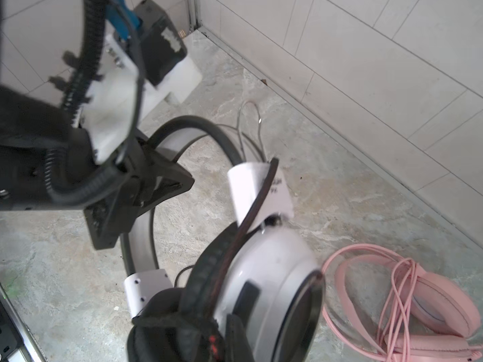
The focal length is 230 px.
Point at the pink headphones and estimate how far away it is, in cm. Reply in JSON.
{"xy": [438, 357], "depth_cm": 31.6}
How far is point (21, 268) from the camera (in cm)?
43.4
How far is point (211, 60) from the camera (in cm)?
62.2
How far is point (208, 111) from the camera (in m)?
0.564
